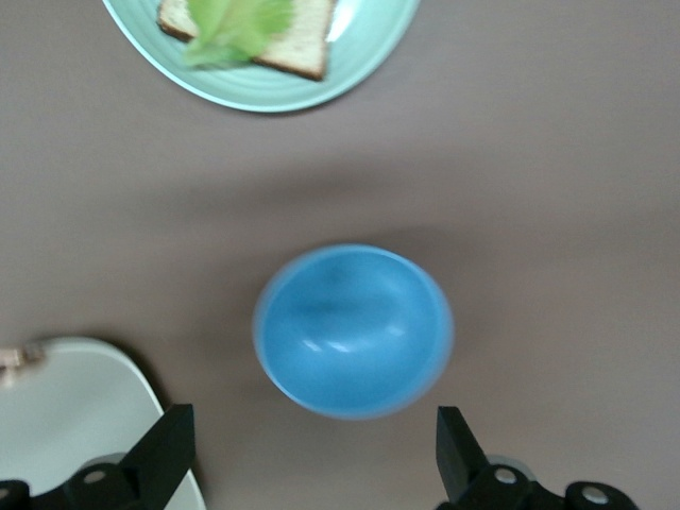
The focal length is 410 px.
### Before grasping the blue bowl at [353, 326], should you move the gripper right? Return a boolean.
True

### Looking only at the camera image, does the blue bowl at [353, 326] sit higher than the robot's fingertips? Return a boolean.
True.

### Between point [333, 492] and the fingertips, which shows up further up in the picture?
The fingertips are further up in the picture.

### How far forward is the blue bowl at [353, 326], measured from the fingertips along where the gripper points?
I'd say 16.8 cm.

